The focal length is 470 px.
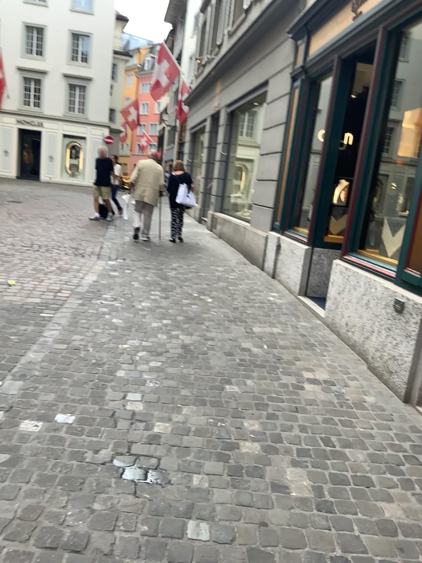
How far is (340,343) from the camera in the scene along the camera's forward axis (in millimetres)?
4176

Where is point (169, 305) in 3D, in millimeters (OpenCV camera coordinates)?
(-412, 305, 4727)

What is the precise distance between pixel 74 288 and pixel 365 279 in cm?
285

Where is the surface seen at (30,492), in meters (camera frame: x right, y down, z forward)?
(-0.73, 0.88, 1.90)

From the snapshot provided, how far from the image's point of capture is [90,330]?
3.80m

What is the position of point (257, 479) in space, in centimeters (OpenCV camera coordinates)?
(21, 93, 215)

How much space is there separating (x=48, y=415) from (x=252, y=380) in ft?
4.49

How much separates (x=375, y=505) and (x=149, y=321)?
2.57 m

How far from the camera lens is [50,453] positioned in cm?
217

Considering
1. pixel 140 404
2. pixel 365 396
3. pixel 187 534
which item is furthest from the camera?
pixel 365 396

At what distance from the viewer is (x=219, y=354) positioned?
143 inches

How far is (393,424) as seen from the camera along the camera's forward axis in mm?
2775

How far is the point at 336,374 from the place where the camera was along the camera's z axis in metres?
3.45

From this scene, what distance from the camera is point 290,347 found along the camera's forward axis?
3.93 meters

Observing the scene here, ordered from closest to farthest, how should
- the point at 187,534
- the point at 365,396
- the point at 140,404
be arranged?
the point at 187,534
the point at 140,404
the point at 365,396

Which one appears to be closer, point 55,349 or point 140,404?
point 140,404

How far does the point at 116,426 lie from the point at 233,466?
649 mm

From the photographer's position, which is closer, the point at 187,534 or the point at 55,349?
the point at 187,534

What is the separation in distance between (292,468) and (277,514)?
1.14ft

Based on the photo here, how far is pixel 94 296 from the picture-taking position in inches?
184

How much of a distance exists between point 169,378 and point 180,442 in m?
0.76

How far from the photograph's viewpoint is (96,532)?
5.70 feet
